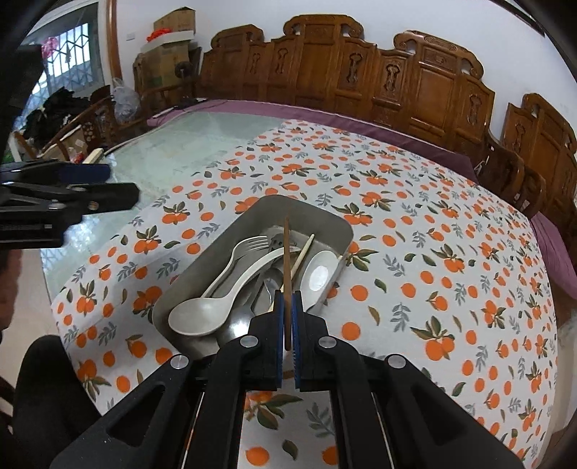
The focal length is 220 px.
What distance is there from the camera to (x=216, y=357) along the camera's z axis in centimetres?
6.9

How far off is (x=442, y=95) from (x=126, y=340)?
4.757 ft

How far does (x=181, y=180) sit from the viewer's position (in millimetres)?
406

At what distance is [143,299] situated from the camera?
0.229 meters

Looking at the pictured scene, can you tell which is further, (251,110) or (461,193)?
(251,110)

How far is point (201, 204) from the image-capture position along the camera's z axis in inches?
13.80

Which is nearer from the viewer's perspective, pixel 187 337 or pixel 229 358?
pixel 229 358

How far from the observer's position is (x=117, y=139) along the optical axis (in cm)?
117.6

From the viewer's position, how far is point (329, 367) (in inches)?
2.77

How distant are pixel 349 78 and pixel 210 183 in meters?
1.120

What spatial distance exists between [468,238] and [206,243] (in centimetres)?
44.2

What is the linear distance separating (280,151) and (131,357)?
1.573ft

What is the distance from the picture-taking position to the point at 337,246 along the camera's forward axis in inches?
10.70

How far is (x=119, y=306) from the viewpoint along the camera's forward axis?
0.715 ft

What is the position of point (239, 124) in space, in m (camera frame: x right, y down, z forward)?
(-0.150, -0.381, 0.627)

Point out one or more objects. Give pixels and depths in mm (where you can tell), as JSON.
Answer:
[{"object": "metal tray", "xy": [223, 231]}, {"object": "fork", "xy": [249, 245], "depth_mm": 272}, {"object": "white spoon", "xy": [205, 314], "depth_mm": 197}, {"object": "brown chopstick", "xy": [286, 259]}, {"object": "white rice paddle", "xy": [319, 276], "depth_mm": 231}]

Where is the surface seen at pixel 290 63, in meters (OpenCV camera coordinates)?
(0.024, -1.142, 1.072)

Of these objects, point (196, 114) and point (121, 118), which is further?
point (121, 118)
